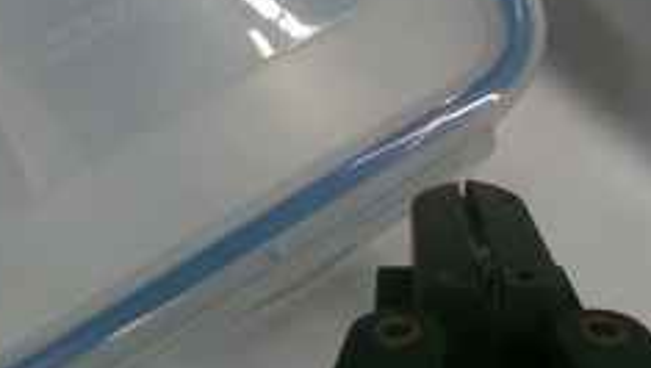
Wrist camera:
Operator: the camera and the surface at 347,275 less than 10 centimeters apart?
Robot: nope
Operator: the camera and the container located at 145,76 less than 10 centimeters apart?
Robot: nope
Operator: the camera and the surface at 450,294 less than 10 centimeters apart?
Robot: yep
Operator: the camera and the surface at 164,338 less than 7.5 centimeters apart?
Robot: nope
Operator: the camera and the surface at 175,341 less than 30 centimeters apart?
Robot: yep
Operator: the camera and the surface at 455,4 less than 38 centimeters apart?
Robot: yep
